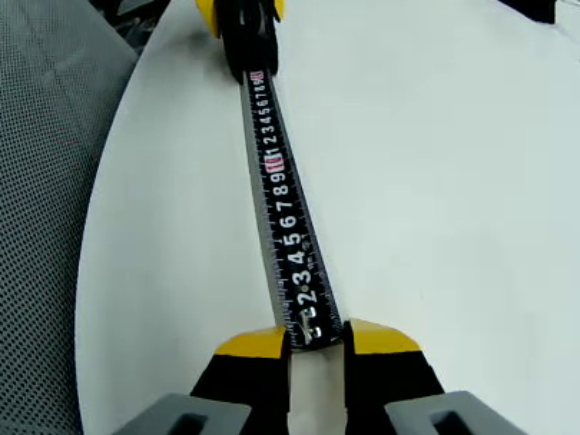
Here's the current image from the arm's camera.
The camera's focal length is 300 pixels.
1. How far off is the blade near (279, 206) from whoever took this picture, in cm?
15.6 cm
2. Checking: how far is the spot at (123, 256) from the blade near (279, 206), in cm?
10.0 cm
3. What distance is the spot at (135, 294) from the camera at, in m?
0.149 m
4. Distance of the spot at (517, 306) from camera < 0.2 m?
yes
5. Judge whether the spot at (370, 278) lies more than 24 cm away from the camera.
no
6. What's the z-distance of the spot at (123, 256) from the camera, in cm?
16.3 cm
